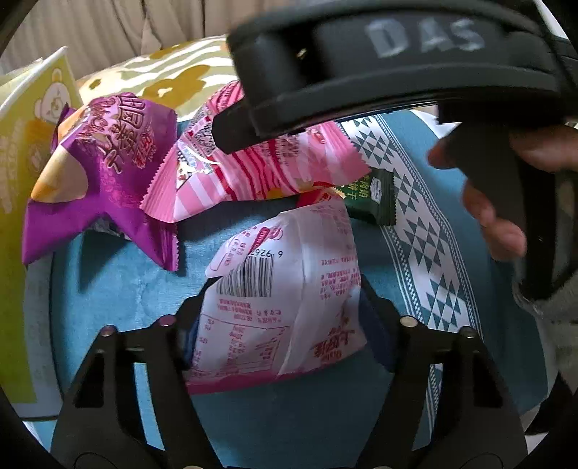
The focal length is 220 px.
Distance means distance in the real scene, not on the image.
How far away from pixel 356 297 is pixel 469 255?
12.0cm

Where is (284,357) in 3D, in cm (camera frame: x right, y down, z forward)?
(-0.2, 6.2, 8.7)

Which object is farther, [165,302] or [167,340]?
[165,302]

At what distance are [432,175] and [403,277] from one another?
11.0 cm

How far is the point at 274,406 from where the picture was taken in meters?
0.09

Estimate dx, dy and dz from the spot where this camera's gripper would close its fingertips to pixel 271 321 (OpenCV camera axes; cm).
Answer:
(-0.7, 0.6, -4.6)

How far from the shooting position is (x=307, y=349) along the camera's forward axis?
92 mm

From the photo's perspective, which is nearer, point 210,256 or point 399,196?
point 210,256

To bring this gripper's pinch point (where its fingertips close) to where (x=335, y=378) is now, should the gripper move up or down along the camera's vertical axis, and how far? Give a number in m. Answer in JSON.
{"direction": "down", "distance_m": 0.052}

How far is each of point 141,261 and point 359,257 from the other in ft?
0.46

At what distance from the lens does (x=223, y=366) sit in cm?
7.6

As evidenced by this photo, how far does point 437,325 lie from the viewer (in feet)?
0.37

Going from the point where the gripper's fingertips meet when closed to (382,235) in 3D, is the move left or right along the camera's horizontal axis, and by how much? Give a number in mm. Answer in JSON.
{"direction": "right", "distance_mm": 63}

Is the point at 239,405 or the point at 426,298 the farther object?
the point at 426,298

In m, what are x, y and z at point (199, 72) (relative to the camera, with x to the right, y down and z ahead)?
(-0.257, -0.427, 0.498)

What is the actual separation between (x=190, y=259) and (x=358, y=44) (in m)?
0.13

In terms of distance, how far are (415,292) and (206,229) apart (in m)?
0.14

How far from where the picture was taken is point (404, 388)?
0.04 m

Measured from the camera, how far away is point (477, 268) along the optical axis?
0.430 ft

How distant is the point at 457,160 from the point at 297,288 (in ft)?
0.28

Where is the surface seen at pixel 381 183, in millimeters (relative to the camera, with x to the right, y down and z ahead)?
(69, -28, 153)

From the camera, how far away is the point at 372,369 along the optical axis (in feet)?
0.33

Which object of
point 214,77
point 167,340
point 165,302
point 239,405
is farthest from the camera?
point 214,77

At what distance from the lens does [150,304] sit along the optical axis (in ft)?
0.35

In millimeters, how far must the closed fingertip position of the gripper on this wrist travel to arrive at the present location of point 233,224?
47

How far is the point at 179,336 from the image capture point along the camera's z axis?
0.07 m

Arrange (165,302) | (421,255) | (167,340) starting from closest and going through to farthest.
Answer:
1. (167,340)
2. (165,302)
3. (421,255)
